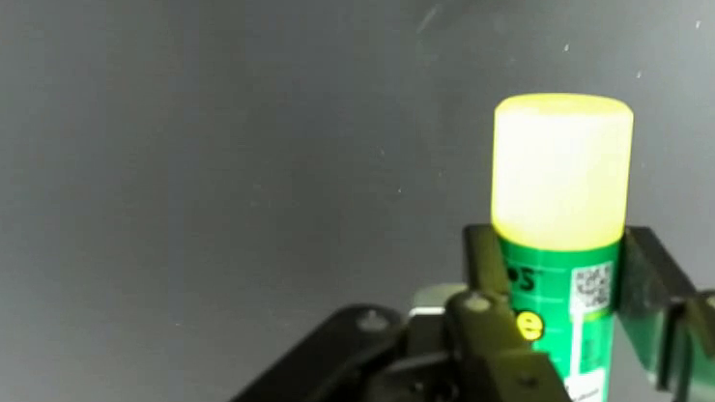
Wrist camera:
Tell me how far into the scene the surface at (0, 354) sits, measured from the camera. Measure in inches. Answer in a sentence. The camera sees the surface at (0, 354) at a depth of 14.6 inches.
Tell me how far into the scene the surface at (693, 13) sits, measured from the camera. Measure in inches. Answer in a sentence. The camera sees the surface at (693, 13) at a depth of 11.4 inches.
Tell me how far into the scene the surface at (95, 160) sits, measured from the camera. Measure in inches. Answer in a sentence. The camera sees the surface at (95, 160) at a depth of 13.3 inches.
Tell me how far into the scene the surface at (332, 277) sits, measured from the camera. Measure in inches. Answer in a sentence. The camera sees the surface at (332, 277) at a depth of 13.3 inches.
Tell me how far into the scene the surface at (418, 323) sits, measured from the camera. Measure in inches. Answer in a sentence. The camera sees the surface at (418, 323) at a depth of 5.1 inches.
